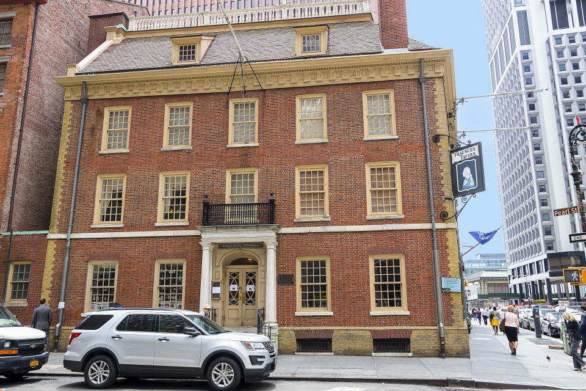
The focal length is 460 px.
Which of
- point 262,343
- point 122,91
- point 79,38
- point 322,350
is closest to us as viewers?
point 262,343

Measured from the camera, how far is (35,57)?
885 inches

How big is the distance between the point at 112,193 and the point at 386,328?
12660mm

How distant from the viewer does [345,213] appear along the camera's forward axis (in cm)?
1802

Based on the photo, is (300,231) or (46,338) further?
(300,231)

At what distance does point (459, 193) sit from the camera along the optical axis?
17.2 meters

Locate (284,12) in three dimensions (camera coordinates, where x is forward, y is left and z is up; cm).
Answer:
(2344, 45, 933)

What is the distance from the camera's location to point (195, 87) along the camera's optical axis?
20094 millimetres

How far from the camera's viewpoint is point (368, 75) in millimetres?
18953

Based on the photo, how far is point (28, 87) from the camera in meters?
21.8

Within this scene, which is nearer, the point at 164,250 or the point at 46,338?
the point at 46,338

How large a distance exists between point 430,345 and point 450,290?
6.87ft

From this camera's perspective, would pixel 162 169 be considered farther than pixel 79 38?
No

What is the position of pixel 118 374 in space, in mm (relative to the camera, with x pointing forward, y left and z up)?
(10930, 4163, -4265)

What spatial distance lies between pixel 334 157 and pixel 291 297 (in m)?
5.82

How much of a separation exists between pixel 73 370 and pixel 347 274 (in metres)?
9.89

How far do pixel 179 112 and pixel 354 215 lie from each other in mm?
8956

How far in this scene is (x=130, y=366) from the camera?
10797 millimetres

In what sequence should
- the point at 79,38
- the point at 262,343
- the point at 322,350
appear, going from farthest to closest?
the point at 79,38, the point at 322,350, the point at 262,343

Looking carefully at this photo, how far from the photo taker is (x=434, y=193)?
17625mm

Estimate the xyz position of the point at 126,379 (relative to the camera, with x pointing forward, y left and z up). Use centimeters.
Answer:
(1217, 441, -488)

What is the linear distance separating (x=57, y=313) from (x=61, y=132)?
8.78m

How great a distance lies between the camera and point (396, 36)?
19750mm
